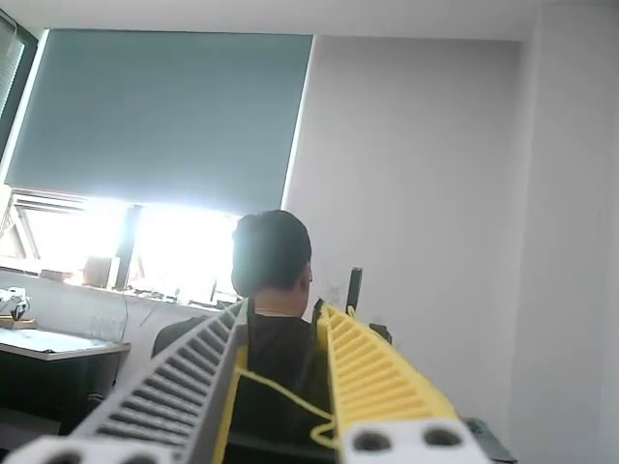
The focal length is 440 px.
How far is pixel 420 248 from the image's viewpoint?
179.0 centimetres

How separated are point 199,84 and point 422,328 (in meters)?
1.606

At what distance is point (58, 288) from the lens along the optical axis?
2.281 meters

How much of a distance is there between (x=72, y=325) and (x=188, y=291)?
624 mm

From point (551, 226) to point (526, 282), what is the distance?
0.218 m

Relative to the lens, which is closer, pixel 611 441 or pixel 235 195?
pixel 611 441

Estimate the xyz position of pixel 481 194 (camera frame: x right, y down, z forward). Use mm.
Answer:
(742, -128, 1782)

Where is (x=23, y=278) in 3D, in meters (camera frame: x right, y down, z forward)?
(-1.458, 0.279, 2.348)

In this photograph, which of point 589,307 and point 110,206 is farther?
point 110,206

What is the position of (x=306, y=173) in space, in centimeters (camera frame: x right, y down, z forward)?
(3.9, -24.1, 199.2)

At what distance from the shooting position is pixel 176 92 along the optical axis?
230.3 cm

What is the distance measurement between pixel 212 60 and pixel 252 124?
1.486 ft

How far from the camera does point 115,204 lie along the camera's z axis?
2.320 m

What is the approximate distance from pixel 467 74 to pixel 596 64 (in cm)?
47.3

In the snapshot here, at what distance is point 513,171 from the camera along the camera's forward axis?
174.3cm

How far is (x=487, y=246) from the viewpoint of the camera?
5.664 ft

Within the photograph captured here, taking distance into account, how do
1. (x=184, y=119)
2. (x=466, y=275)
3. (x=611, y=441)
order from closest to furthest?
(x=611, y=441), (x=466, y=275), (x=184, y=119)

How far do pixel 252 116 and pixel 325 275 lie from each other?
876 mm

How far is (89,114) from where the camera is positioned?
7.907 feet

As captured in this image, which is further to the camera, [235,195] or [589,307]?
[235,195]

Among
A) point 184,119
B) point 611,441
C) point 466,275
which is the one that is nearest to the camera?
point 611,441

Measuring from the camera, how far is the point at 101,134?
2.358 m

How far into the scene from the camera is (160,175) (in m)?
2.211
